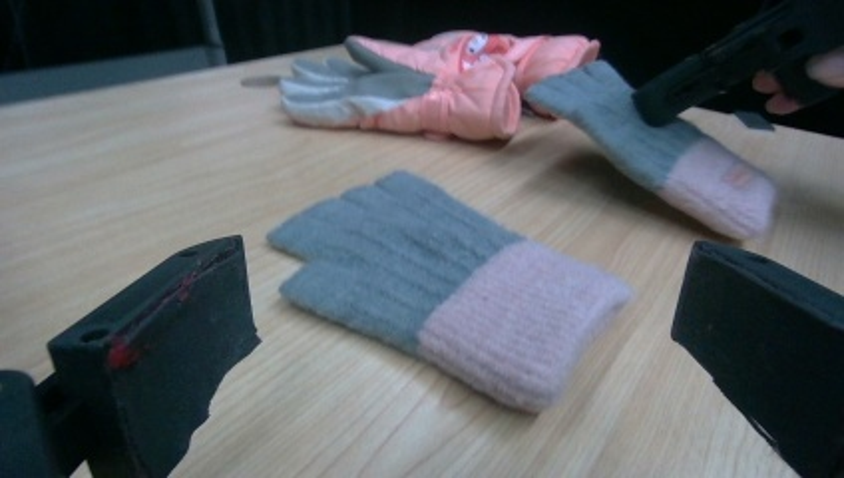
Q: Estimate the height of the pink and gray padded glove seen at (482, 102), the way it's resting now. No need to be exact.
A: 50 millimeters
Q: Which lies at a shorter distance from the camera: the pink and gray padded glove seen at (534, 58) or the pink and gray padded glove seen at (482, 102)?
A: the pink and gray padded glove seen at (482, 102)
